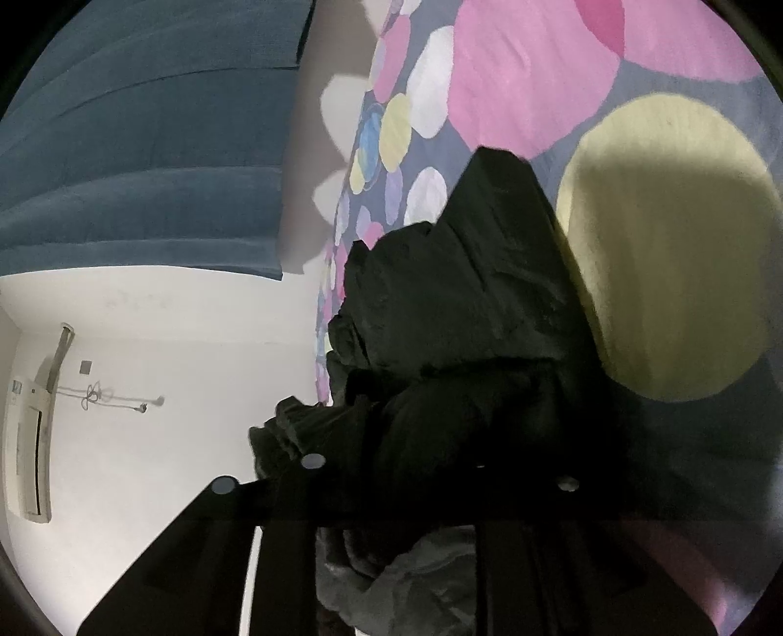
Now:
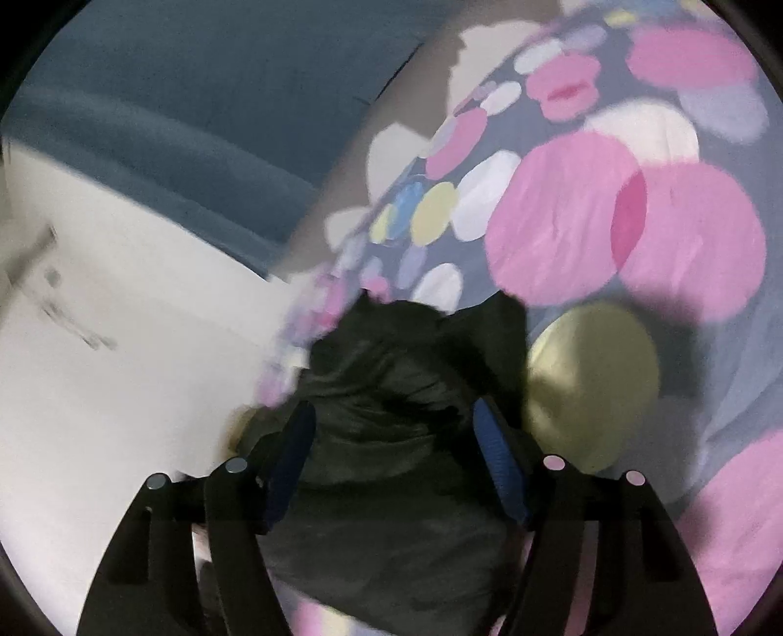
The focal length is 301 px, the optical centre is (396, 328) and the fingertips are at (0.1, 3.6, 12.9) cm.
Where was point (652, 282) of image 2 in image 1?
[674, 46]
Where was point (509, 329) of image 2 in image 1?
[506, 188]
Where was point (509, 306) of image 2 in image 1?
[497, 160]
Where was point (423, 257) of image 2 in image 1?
[400, 179]
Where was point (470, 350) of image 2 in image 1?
[469, 237]
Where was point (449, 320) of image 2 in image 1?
[437, 222]
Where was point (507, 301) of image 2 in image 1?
[491, 154]
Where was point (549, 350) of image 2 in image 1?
[581, 194]
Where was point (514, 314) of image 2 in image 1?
[508, 168]
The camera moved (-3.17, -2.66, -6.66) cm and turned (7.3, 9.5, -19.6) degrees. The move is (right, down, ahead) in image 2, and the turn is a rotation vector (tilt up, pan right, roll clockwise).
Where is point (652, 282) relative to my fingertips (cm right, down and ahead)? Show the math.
In image 1: (674, 46)
Lens distortion: too large to triangulate
Depth by eye ≈ 11.7 cm
Right of the camera ≈ 13.9 cm
Down from the camera ≈ -2.5 cm
From the fingertips = (right, down, depth) - fingertips = (13.9, -2.5, 11.7) - (0.1, 3.6, 12.9) = (13.8, -6.1, -1.2) cm
Between the fingers? no
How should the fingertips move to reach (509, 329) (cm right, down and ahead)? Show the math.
In image 1: (506, 188)
Lens distortion: too large to triangulate
Depth by eye ≈ 19.2 cm
Right of the camera ≈ 7.6 cm
Down from the camera ≈ 0.1 cm
From the fingertips = (right, down, depth) - fingertips = (7.6, 0.1, 19.2) - (0.1, 3.6, 12.9) = (7.5, -3.5, 6.3) cm
Between the fingers? no
